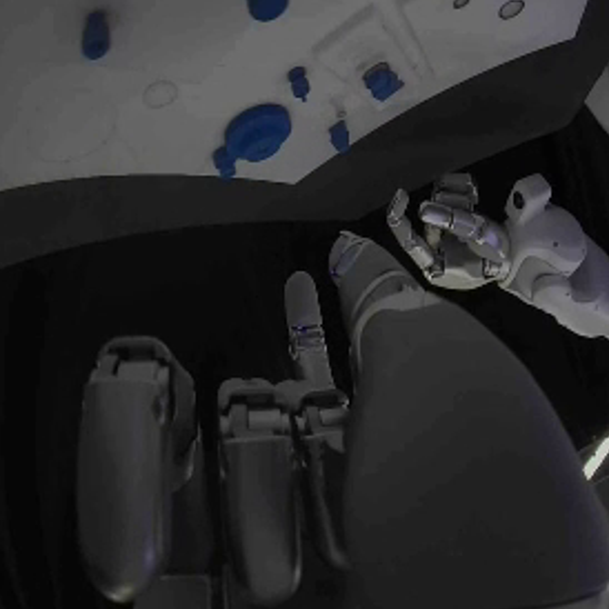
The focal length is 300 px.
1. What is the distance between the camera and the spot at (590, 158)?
32.3 inches.
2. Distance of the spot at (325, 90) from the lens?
9.7 inches.
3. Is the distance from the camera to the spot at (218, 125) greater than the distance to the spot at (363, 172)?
No.
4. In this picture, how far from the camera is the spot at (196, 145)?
10.0 inches.
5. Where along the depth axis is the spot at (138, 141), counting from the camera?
8.3 inches.
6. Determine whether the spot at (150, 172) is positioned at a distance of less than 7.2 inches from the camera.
No.
